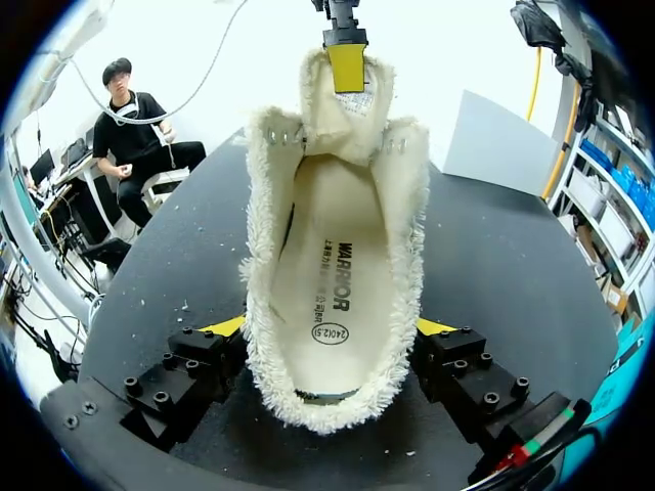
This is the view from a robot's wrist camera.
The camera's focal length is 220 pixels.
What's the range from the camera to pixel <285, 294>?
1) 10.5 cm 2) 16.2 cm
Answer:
1
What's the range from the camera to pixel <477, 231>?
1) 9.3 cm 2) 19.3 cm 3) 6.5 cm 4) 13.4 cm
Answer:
2
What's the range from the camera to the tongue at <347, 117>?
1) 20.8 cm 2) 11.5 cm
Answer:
2
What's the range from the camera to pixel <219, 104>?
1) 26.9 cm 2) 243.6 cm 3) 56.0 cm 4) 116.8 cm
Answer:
4
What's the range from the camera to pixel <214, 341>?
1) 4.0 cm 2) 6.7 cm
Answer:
2
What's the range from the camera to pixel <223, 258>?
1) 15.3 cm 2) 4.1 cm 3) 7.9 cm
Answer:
1
